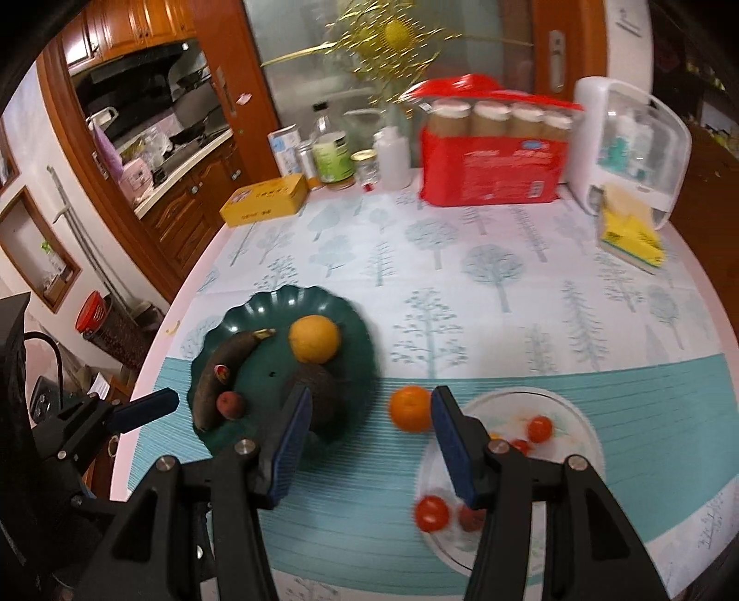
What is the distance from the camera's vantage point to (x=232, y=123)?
1.716 feet

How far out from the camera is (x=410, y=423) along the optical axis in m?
0.238

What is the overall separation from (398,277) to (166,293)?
1.221 m

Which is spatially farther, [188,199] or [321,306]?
[188,199]

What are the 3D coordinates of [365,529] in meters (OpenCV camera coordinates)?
(-0.005, 0.194, 0.208)

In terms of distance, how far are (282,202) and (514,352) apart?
484 millimetres

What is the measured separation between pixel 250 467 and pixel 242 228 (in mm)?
580

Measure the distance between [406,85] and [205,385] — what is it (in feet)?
2.138

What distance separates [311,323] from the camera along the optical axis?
0.291m

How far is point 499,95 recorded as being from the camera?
29.7 centimetres

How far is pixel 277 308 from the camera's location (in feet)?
1.189

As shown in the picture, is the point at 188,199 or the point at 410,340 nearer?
the point at 410,340

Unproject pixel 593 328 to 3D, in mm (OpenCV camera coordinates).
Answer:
(290, 13, 284)

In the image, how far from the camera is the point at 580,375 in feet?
0.835

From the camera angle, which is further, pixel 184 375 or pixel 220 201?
pixel 220 201

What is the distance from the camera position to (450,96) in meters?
0.308

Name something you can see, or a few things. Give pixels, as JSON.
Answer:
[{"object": "clear glass plate", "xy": [577, 426]}]

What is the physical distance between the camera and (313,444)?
24.9 centimetres
